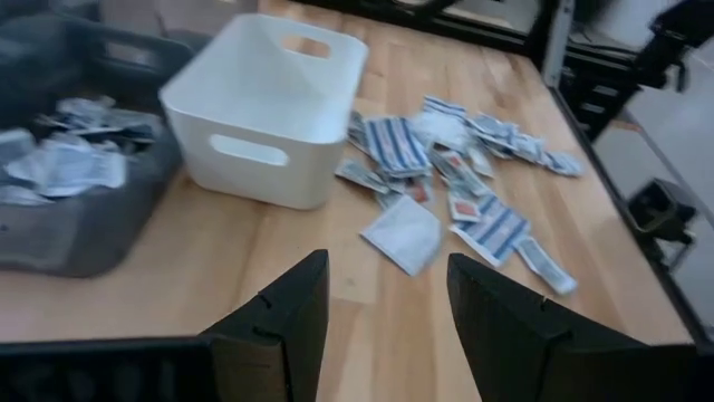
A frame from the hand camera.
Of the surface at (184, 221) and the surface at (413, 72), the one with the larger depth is the surface at (413, 72).
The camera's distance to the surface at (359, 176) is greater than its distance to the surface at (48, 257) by 12.3 cm.
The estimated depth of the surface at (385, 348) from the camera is 23.6 cm.
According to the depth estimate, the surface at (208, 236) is 26.0 cm from the camera.
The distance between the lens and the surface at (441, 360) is 24.0 cm.
